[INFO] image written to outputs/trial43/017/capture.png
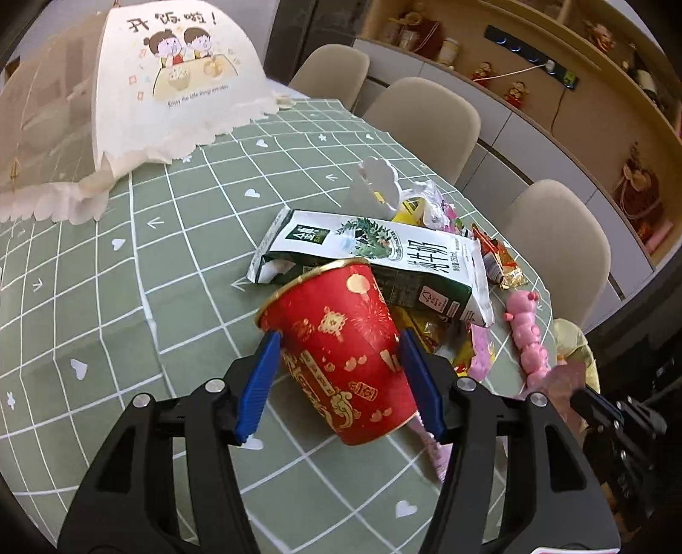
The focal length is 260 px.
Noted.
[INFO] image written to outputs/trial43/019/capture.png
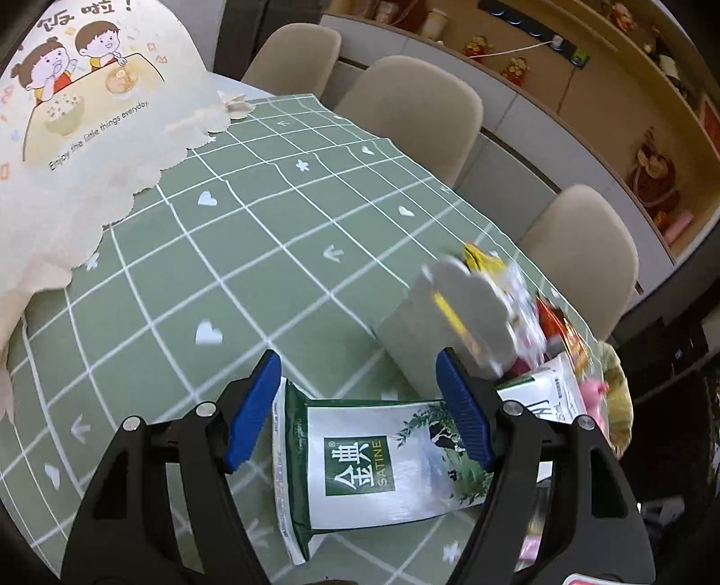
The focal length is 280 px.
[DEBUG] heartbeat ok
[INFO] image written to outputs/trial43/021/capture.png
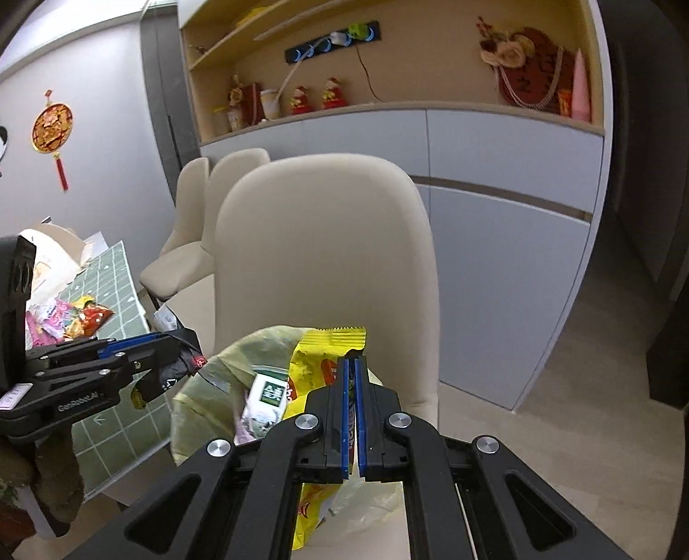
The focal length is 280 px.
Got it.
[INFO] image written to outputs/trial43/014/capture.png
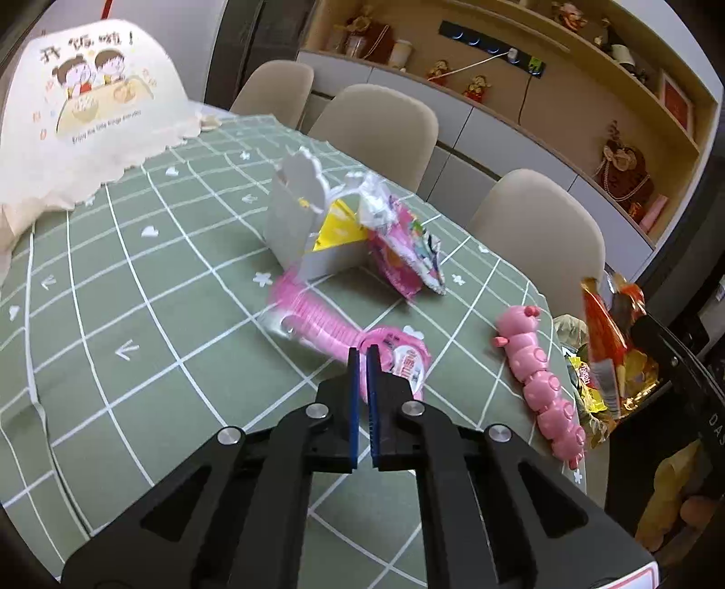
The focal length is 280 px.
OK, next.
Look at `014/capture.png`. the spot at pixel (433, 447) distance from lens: 0.060 m
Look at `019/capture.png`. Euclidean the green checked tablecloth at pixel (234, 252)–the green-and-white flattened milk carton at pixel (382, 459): 0.146 m
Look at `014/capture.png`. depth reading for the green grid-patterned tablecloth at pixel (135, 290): 0.133 m
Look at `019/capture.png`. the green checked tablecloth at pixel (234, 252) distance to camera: 0.165 m
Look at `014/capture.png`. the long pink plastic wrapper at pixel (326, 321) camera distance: 0.138 m
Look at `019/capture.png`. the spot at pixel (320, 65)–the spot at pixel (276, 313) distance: 1.037 m
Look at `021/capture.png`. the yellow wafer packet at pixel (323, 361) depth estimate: 0.140 m
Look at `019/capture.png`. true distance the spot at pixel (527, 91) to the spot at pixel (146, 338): 1.260 m
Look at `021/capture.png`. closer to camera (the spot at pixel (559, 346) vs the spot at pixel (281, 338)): the spot at pixel (281, 338)
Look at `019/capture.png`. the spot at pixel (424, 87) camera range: 0.621 m
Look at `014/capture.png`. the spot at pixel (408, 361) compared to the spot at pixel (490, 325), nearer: the spot at pixel (408, 361)
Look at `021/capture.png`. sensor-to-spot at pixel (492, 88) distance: 0.626 m
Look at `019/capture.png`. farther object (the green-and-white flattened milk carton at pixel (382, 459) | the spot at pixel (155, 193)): the spot at pixel (155, 193)
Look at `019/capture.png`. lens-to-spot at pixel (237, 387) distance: 0.084 m
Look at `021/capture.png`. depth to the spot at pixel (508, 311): 0.691 m
